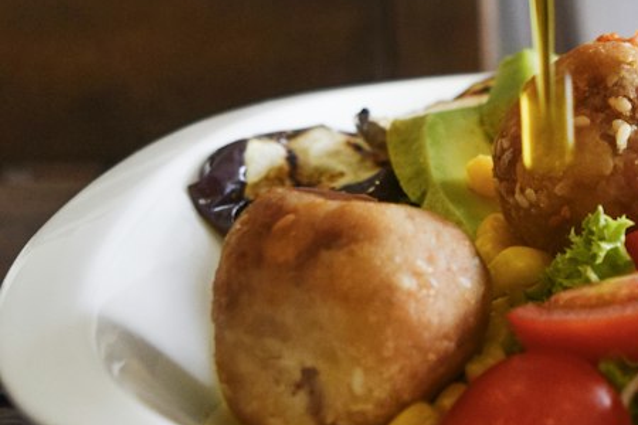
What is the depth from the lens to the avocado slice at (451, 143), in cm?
61.5
